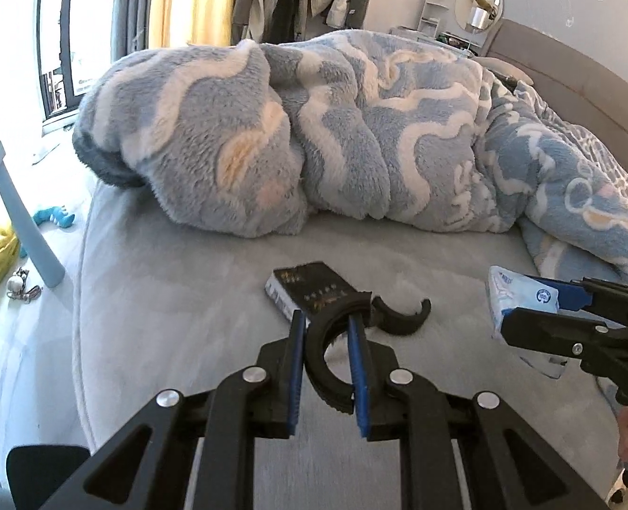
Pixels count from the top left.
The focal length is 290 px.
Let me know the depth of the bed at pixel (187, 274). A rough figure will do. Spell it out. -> eight inches
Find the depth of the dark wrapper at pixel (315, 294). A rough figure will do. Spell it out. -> eight inches
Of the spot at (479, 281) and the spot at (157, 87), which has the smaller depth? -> the spot at (157, 87)
